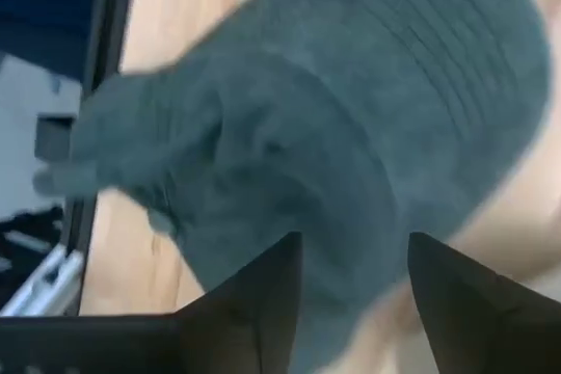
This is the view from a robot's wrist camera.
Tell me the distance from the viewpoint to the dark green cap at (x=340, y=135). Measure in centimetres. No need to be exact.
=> 14
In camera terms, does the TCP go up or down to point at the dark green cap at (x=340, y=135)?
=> up
